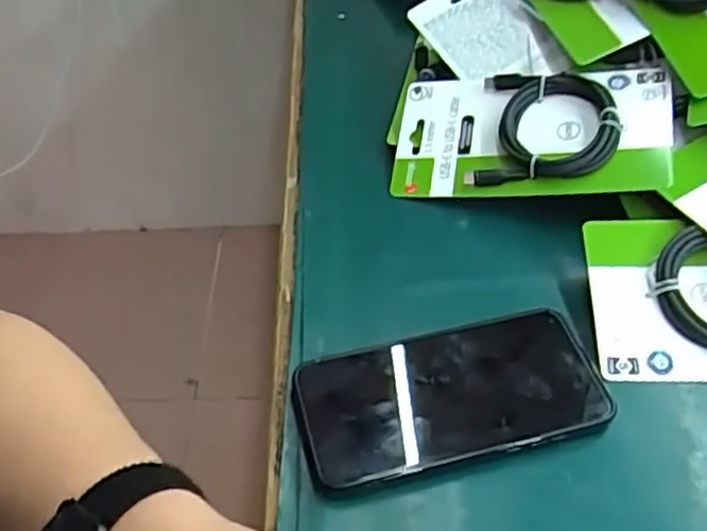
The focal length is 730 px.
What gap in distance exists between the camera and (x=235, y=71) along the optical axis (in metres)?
1.324

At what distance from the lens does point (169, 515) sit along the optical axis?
24.5 centimetres

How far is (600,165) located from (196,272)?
122.9 cm

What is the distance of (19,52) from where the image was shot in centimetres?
135.0

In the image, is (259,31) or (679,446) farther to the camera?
(259,31)

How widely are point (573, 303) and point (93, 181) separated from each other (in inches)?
48.85

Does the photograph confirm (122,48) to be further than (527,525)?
Yes

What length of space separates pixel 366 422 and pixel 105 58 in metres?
1.163

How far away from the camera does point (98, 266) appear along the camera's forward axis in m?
1.553

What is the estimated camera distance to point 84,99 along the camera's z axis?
1.391 meters

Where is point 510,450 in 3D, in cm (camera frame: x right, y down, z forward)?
(7.8, 9.2, 36.5)

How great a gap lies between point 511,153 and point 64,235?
1276 millimetres

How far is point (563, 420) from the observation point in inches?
14.78

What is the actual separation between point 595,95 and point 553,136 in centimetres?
3.7

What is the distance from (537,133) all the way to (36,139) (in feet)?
3.950

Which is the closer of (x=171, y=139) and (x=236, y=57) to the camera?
(x=236, y=57)

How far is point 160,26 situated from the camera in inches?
50.32

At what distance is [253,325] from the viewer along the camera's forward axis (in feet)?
5.253

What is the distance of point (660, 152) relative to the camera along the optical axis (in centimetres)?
46.6

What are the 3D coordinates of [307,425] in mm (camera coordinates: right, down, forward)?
(-24, 82, 378)

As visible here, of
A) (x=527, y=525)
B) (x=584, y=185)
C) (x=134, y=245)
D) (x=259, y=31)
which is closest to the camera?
(x=527, y=525)

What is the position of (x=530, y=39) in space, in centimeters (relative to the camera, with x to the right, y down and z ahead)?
(13.5, -17.2, 56.0)

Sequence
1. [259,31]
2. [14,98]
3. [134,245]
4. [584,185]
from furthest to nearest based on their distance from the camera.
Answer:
[134,245]
[14,98]
[259,31]
[584,185]
